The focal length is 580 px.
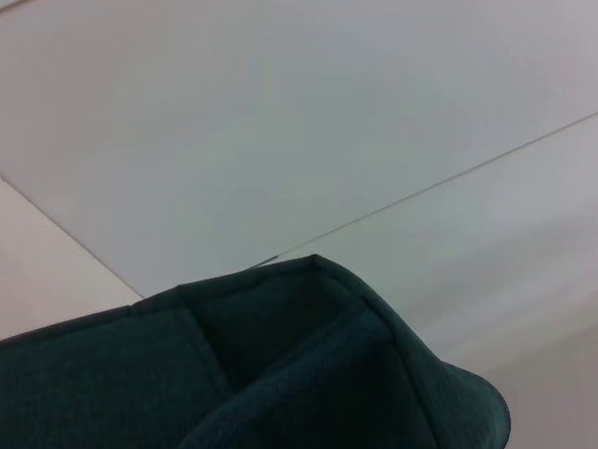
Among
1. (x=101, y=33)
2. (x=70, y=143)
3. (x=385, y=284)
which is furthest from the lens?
(x=385, y=284)

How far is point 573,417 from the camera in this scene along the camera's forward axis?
1.484 metres

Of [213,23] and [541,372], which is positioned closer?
[213,23]

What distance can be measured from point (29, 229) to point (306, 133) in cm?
21.9

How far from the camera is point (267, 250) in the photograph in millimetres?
604

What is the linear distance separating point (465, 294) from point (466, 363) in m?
0.455

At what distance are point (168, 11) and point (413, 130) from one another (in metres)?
0.259

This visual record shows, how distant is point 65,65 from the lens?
0.347 m

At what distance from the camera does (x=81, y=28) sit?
331mm

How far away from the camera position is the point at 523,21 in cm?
45.9

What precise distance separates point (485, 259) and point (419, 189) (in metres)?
0.291

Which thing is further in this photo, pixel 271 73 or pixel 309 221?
pixel 309 221

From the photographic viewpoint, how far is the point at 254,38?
0.379 metres

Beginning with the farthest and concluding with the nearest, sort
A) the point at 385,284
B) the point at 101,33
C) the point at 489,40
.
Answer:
the point at 385,284 → the point at 489,40 → the point at 101,33

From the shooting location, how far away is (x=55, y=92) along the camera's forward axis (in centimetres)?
36.0

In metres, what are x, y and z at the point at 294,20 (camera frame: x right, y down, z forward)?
(-0.003, -0.132, 0.379)

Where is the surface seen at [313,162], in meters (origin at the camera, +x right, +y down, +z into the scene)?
(0.013, -0.054, 0.509)

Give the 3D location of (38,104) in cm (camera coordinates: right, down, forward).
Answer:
(-16.1, -7.4, 36.3)

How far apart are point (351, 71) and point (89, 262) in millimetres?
269

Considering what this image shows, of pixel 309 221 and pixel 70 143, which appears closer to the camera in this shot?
pixel 70 143

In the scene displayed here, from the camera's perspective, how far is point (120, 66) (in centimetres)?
36.0

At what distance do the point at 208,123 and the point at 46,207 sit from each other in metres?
0.138

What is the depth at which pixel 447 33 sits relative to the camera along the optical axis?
439 mm
